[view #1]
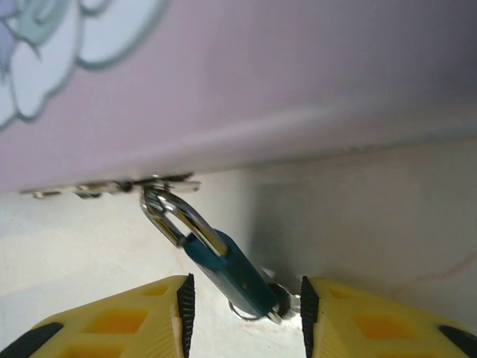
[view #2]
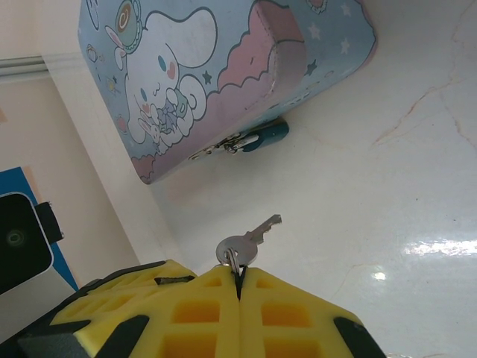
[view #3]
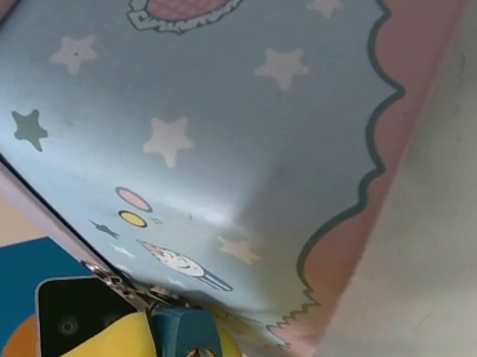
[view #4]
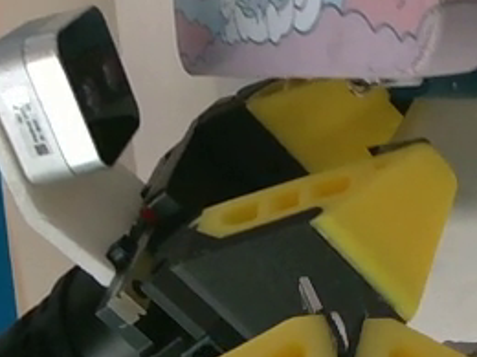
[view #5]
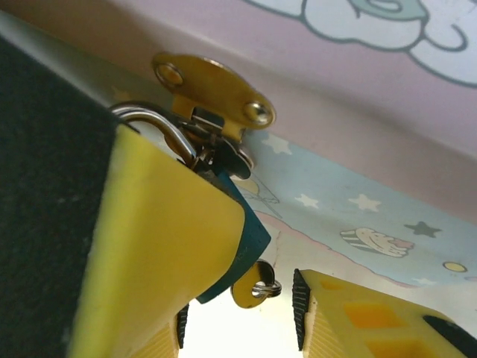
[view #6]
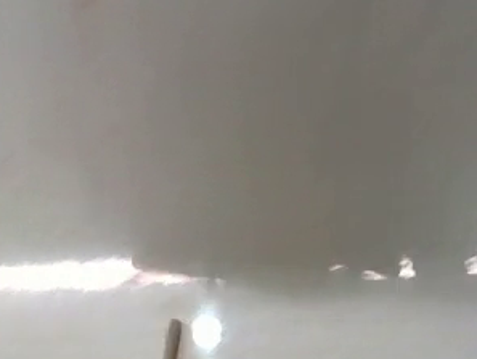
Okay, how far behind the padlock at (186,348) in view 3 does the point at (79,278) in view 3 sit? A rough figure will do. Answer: Roughly 102 mm.
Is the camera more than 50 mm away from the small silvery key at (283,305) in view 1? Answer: Yes.
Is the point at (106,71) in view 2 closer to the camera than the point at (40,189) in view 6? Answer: No.
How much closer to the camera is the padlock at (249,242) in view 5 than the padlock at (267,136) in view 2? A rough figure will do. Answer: 114 mm.
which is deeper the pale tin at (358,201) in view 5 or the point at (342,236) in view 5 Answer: The point at (342,236) in view 5.
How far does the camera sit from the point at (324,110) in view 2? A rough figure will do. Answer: Roughly 172 mm.
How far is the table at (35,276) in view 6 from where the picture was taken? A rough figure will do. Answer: Roughly 121 mm.
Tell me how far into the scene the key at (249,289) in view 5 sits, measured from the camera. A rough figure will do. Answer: Roughly 81 mm.
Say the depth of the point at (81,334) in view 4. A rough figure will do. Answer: Roughly 236 mm.
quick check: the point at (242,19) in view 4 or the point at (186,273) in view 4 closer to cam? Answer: The point at (186,273) in view 4.
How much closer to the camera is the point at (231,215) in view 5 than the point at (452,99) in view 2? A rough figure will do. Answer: 61 mm.
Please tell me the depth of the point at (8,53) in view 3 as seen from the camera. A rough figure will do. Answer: Roughly 88 mm.
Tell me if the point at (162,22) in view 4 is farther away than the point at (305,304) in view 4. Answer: Yes.
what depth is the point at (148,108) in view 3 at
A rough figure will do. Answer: Roughly 83 mm.
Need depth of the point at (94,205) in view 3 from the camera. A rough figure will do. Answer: Roughly 98 mm.
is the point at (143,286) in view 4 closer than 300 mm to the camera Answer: Yes.
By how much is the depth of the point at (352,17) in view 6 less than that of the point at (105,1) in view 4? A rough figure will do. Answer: 741 mm.
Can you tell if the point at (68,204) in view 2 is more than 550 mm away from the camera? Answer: Yes.
